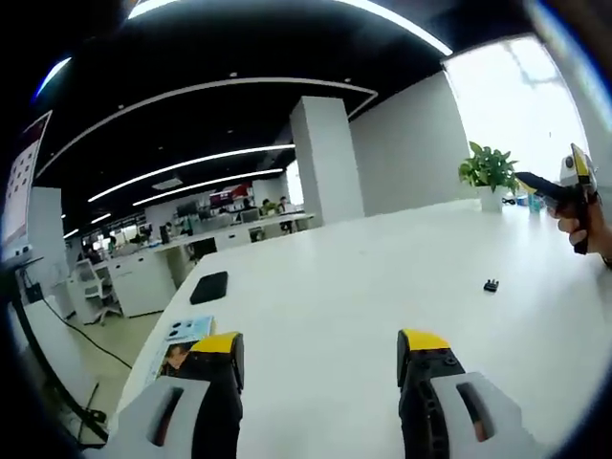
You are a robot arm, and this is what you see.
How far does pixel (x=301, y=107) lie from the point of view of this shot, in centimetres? Approximately 283.1 cm
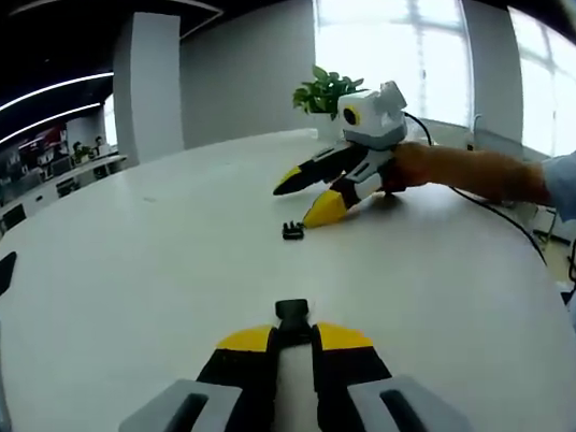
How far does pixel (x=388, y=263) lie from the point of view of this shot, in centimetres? Approximately 17.9 cm
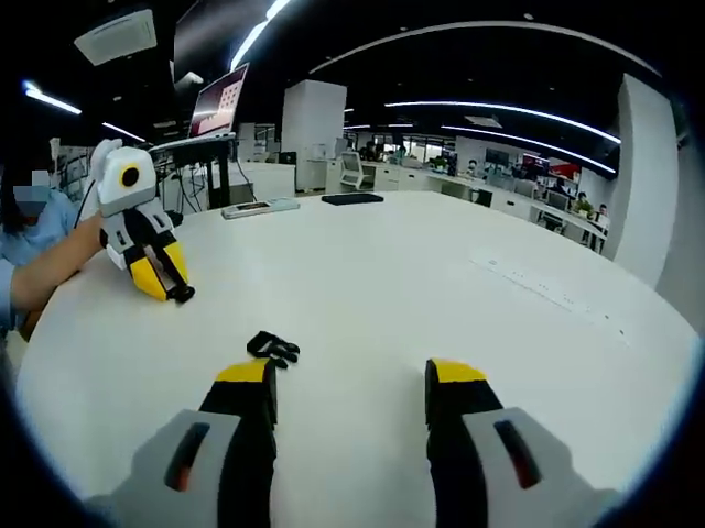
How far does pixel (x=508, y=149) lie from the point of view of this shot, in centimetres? Approximately 400.1 cm
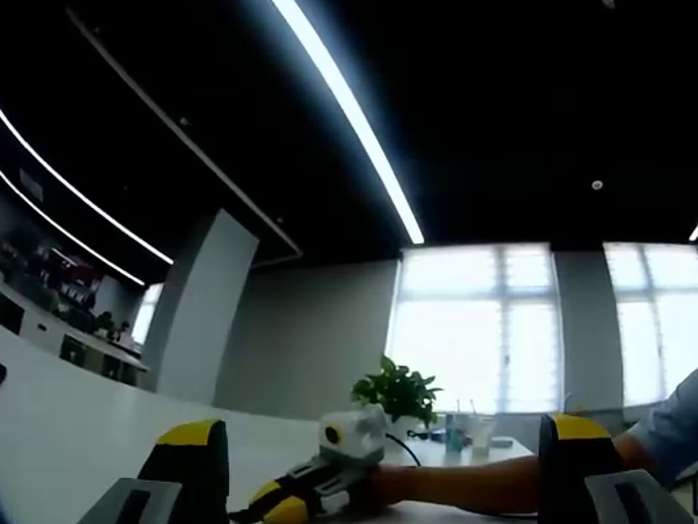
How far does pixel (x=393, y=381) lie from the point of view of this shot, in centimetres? Approximately 105.8 cm
